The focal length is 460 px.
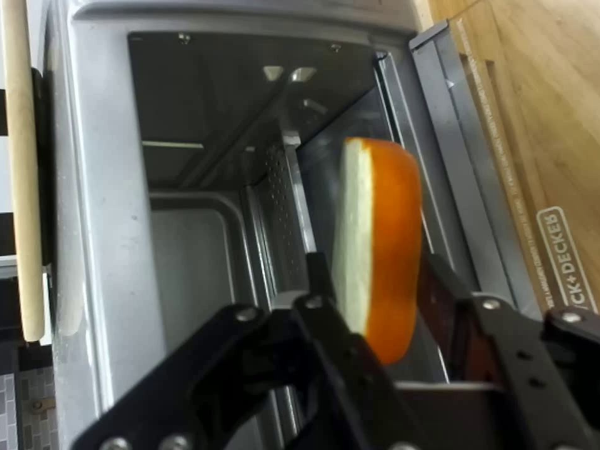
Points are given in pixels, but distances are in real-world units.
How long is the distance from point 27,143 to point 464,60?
224 mm

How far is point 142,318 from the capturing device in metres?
0.167

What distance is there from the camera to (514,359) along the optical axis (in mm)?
96

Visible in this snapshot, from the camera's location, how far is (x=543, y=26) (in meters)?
0.267

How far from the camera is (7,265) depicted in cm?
34.5

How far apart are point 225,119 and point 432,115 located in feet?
0.414

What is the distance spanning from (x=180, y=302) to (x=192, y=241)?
0.055m

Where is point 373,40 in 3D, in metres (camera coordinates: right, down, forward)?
(0.039, -0.098, 0.245)

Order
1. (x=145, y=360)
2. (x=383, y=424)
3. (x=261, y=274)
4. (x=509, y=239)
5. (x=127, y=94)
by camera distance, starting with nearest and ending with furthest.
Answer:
(x=383, y=424) → (x=145, y=360) → (x=127, y=94) → (x=509, y=239) → (x=261, y=274)

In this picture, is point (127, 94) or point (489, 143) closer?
point (127, 94)

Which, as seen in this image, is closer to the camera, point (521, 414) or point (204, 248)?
point (521, 414)

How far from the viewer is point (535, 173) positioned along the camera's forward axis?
0.270m

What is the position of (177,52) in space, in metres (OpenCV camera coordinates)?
(-0.058, -0.082, 0.218)

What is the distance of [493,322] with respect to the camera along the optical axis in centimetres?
11.8

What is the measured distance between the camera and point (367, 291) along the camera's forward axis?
0.535 feet

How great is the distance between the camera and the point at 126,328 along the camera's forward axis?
165 millimetres

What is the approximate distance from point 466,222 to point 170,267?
0.264 m

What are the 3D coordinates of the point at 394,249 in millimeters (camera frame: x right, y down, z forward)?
(33, 8, 162)

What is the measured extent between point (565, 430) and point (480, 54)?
24.3 centimetres

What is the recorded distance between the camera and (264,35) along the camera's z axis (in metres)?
0.220

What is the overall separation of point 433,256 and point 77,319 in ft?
0.485

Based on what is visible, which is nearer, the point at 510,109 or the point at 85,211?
the point at 85,211

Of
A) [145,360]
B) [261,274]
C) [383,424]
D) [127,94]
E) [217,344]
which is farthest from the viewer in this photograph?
[261,274]
